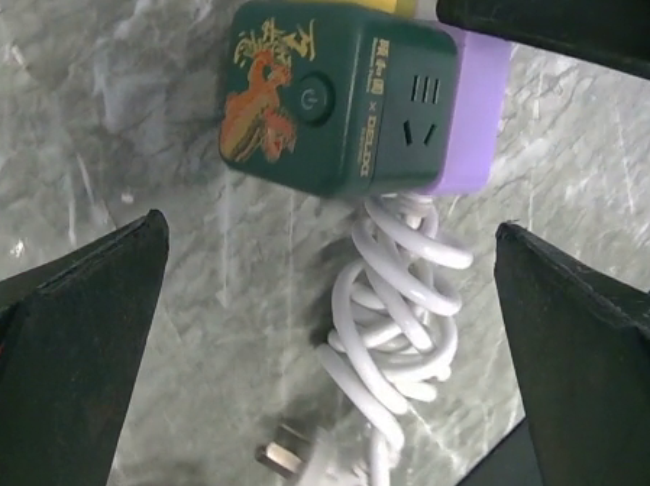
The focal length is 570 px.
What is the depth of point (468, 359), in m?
0.32
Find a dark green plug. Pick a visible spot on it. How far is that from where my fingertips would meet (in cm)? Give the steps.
Where the fingertips would meet: at (330, 233), depth ≈ 14.9 cm
Dark green plug: at (340, 88), depth ≈ 15.8 cm
Ahead = object depth - fingertip depth = 15.8 - 14.9 = 0.9 cm
Right of the fingertips ≈ 0.3 cm
Down from the fingertips ≈ -3.9 cm
Distance = sqrt(ahead^2 + right^2 + down^2) = sqrt(0.9^2 + 0.3^2 + (-3.9)^2) = 4.0 cm
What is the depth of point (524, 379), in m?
0.12
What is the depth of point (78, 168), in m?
0.18
